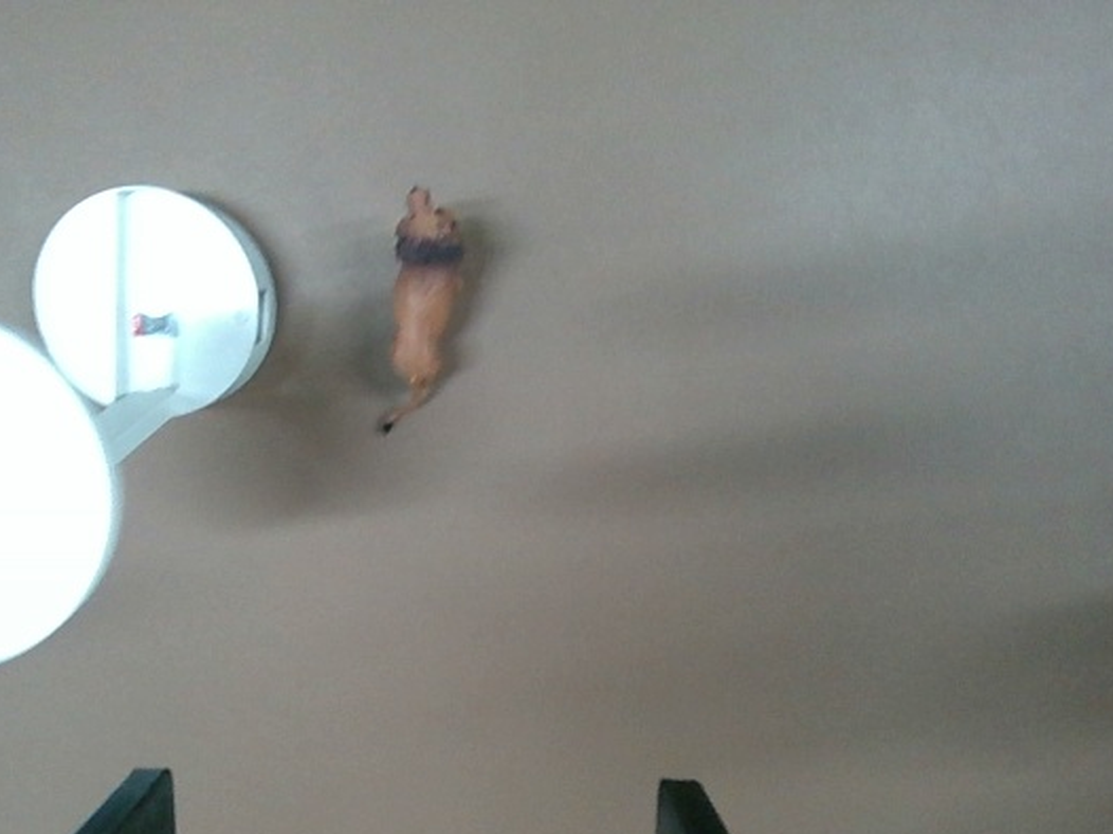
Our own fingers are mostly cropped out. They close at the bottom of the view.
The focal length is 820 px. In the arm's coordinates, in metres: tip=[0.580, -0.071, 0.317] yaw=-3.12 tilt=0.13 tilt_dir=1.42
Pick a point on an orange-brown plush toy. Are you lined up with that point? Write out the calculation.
Orange-brown plush toy: at (426, 233)
Where the gripper would land: (463, 501)
Error right in the image ≈ -0.011 m
Error up in the image ≈ 0.141 m
Image right, in the arm's axes = (cos(yaw), sin(yaw)) = (cos(-3.12), sin(-3.12)) = (-1.000, -0.022)
Image up, in the arm's axes = (-sin(yaw), cos(yaw)) = (0.022, -1.000)
Move = error right · image right + error up · image up = -0.011 · (-1.000, -0.022) + 0.141 · (0.022, -1.000) = (0.014, -0.141) m
Goal = tip + move = (0.580, -0.071) + (0.014, -0.141) = (0.594, -0.212) m
Length of the move = √(0.014² + (-0.141)²) = 0.142 m
Lined up (within 0.02 m)? 0.142 ≥ 0.02, so no
